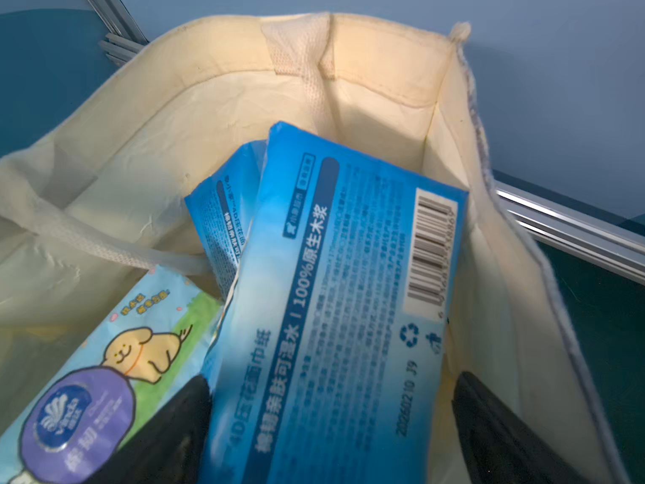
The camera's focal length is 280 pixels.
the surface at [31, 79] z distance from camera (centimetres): 39.4
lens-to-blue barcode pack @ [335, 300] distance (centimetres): 9.7
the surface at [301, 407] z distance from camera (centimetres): 8.9
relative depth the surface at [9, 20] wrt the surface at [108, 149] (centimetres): 22.5
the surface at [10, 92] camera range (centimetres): 37.6
